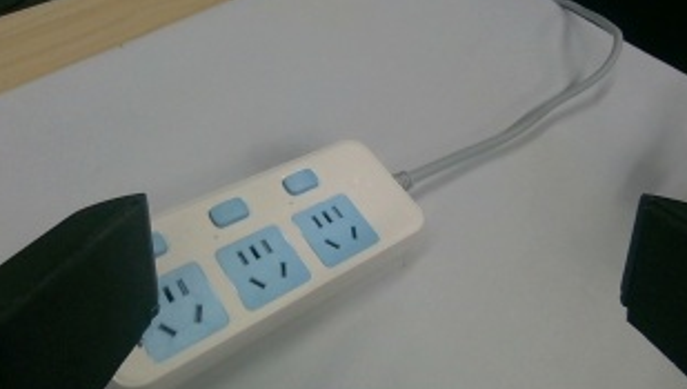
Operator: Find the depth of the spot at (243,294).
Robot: 0.216 meters
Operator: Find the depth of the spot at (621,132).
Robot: 0.393 meters
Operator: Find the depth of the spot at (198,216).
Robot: 0.234 meters
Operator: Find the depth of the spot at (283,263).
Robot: 0.229 meters
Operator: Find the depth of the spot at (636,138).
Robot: 0.391 meters
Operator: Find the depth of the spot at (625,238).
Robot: 0.324 meters
